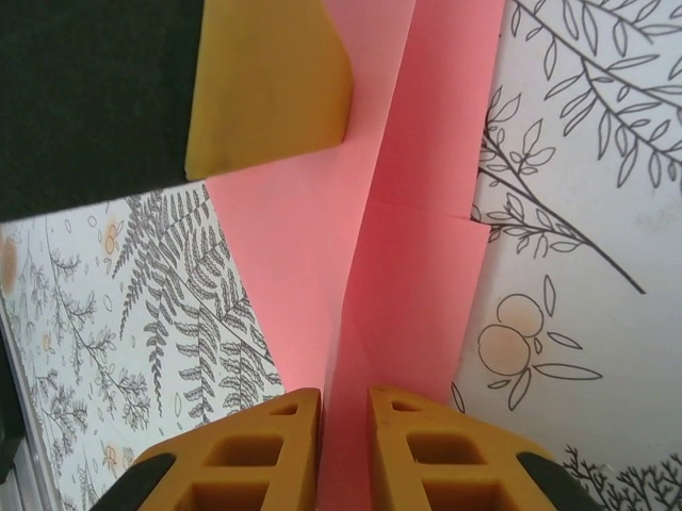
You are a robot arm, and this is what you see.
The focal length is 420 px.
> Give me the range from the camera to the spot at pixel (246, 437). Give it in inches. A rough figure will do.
3
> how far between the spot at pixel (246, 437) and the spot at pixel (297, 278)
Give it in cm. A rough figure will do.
5
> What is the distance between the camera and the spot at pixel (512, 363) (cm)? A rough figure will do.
8
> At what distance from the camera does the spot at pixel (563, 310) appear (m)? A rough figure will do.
0.07
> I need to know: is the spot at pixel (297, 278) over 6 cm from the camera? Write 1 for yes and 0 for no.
1
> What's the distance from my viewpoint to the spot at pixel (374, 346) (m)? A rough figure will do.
0.10
